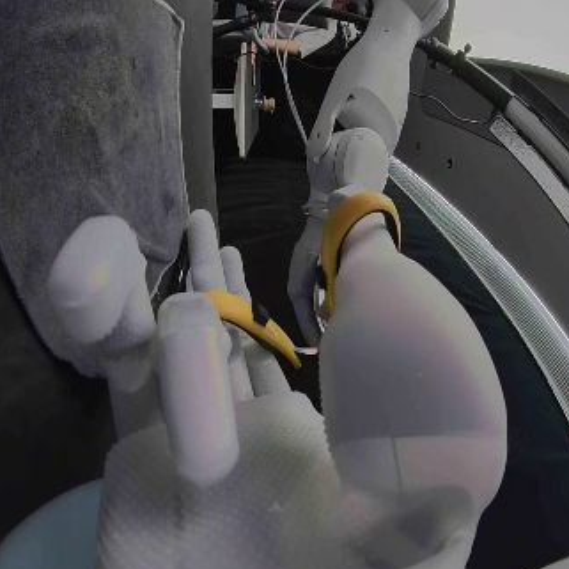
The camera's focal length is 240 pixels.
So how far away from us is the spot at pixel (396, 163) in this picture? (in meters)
The spot at pixel (396, 163) lies at roughly 2.459 m from the camera.
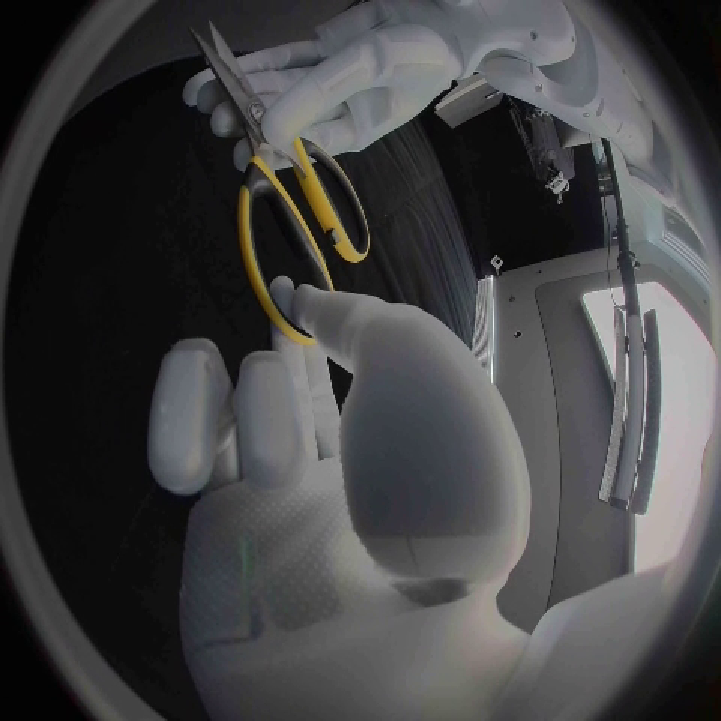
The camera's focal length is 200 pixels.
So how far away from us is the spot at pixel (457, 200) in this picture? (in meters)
The spot at pixel (457, 200) lies at roughly 2.023 m from the camera.
